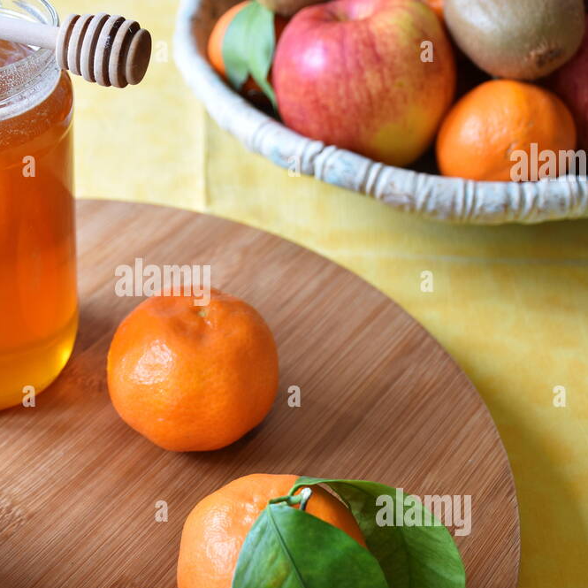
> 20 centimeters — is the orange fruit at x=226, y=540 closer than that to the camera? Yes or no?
No.
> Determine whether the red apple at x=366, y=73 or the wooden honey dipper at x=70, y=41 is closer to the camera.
wooden honey dipper
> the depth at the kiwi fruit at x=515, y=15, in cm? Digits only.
68.8
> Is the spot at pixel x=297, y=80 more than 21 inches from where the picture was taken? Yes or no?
Yes.
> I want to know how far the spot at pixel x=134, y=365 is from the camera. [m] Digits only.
0.588
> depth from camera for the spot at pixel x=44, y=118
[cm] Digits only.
56.7
